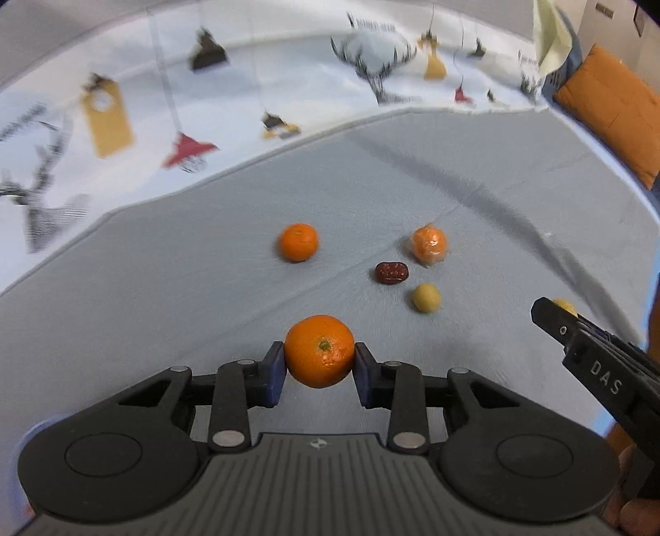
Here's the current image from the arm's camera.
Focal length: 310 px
Could you estimate how far the tangerine seen at [320, 351] is from the camera? A rough figure will do. around 124 millimetres
Need to know the nearer one: the surface at [392, 194] or the surface at [188, 268]. the surface at [188, 268]
What depth would a depth sensor at the camera report for the surface at [87, 204]? A rough figure will do. around 316 millimetres
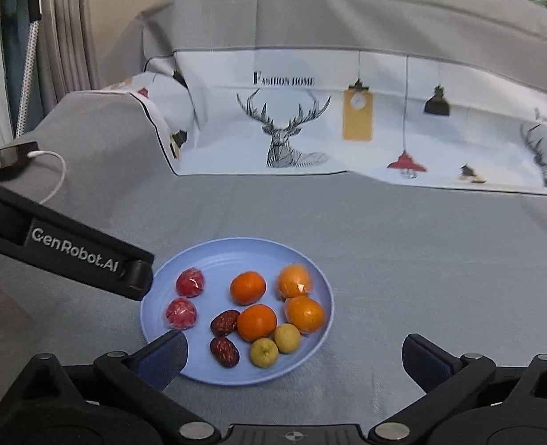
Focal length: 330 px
Could you estimate how far the surface at [508, 315] is from the camera? A rough figure will do. around 316 millimetres
Need to know the nearer one: the surface at [491, 409] or the surface at [153, 147]. the surface at [491, 409]
What depth would a depth sensor at the camera report for the light blue plate seen at [210, 261]? A rough figure will do. around 395 millimetres
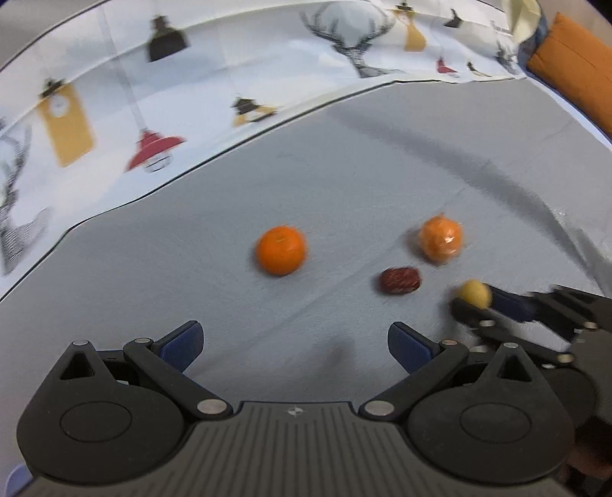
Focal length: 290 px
Could you estimate how far the white printed sheet seen at [191, 95] is from the camera? A rough figure will do. around 325 millimetres
Need to know the nearer one: the surface at [101, 259] or the small yellow fruit seen at [474, 294]. the small yellow fruit seen at [474, 294]
What depth would a depth sensor at the camera report for the surface at [240, 74]? A rough figure will do. around 343 millimetres
